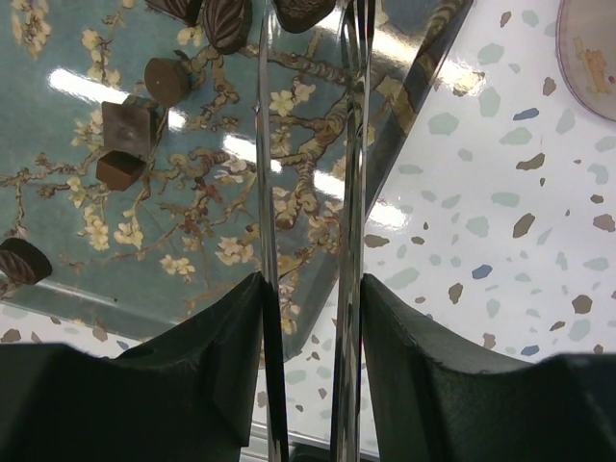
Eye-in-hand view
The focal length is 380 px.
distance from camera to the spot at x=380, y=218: 272 millimeters.
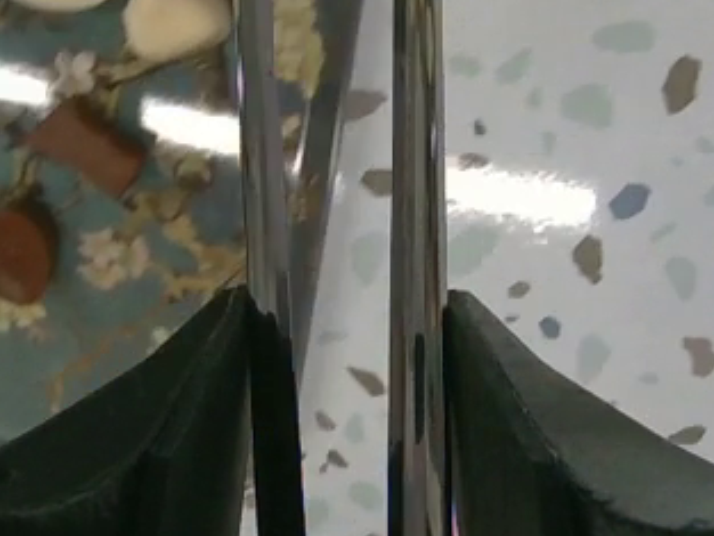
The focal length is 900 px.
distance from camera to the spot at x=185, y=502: 87 millimeters.
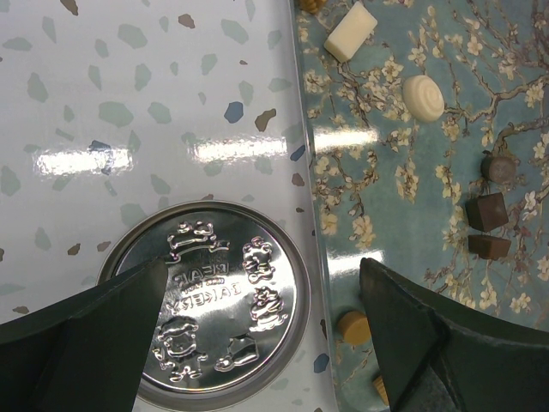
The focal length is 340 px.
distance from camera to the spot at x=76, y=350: 81 millimeters.
